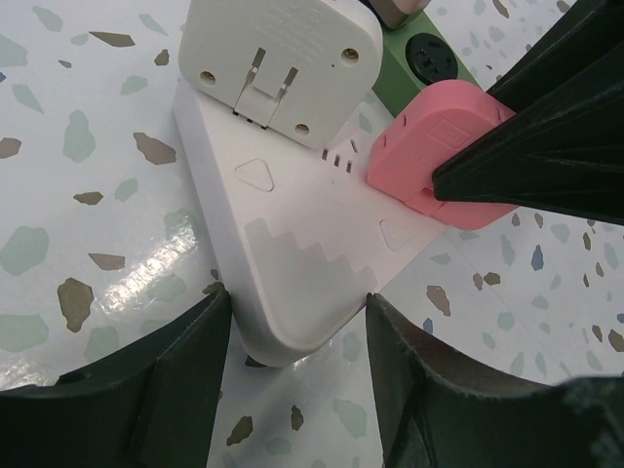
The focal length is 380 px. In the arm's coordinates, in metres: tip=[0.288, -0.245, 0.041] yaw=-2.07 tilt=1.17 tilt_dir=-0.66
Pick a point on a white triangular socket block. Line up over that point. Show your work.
White triangular socket block: pixel (292, 263)
Spot straight below the gripper: (297, 299)
Offset right in the picture ≈ -0.006 m
Offset up in the picture ≈ 0.011 m
Picture right, in the arm's axes = (cos(yaw), sin(yaw)) = (cos(-2.07), sin(-2.07)) = (-0.479, -0.878)
Picture up, in the arm's axes = (-sin(yaw), cos(yaw)) = (0.878, -0.479)
Move = offset right × picture right + offset up × picture up = -0.006 × (-0.479, -0.878) + 0.011 × (0.878, -0.479) = (0.013, 0.000) m
Goal = tip + move = (0.288, -0.245) + (0.013, 0.000) = (0.301, -0.245) m
Distance to move = √(0.013² + 0.000²) = 0.013 m
Lined up before the move (within 0.02 m)? 0.013 < 0.02, so yes
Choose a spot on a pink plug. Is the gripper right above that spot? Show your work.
Pink plug: pixel (439, 146)
Spot straight below the gripper: (297, 299)
Offset right in the picture ≈ 0.042 m
Offset up in the picture ≈ 0.054 m
Picture right, in the arm's axes = (cos(yaw), sin(yaw)) = (cos(-2.07), sin(-2.07)) = (-0.479, -0.878)
Picture up, in the arm's axes = (-sin(yaw), cos(yaw)) = (0.878, -0.479)
Move = offset right × picture right + offset up × picture up = 0.042 × (-0.479, -0.878) + 0.054 × (0.878, -0.479) = (0.027, -0.063) m
Goal = tip + move = (0.288, -0.245) + (0.027, -0.063) = (0.315, -0.308) m
Distance to move = √(0.027² + (-0.063)²) = 0.069 m
Lined up (within 0.02 m)? 0.069 ≥ 0.02, so no
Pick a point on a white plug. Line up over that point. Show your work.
White plug: pixel (283, 58)
Spot straight below the gripper: (297, 299)
Offset right in the picture ≈ -0.019 m
Offset up in the picture ≈ 0.075 m
Picture right, in the arm's axes = (cos(yaw), sin(yaw)) = (cos(-2.07), sin(-2.07)) = (-0.479, -0.878)
Picture up, in the arm's axes = (-sin(yaw), cos(yaw)) = (0.878, -0.479)
Move = offset right × picture right + offset up × picture up = -0.019 × (-0.479, -0.878) + 0.075 × (0.878, -0.479) = (0.075, -0.019) m
Goal = tip + move = (0.288, -0.245) + (0.075, -0.019) = (0.363, -0.264) m
Distance to move = √(0.075² + (-0.019)²) = 0.077 m
Lined up before the move (within 0.02 m)? 0.077 ≥ 0.02, so no
